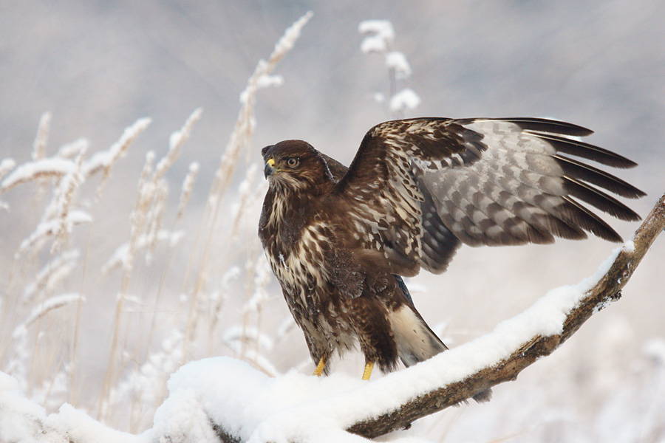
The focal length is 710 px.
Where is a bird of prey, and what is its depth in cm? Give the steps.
Pixel: (421, 218)
Edges: (273, 272), (616, 153)
Size in the image = √((616 - 273)² + (272 - 153)²) = 363 px
Real size ≈ 43.0 cm
Distance = focal length · real size / size in the image = 710 · 43.0 / 363 = 84.1 cm
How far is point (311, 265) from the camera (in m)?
0.831
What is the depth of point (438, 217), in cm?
87.0
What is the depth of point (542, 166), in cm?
82.0
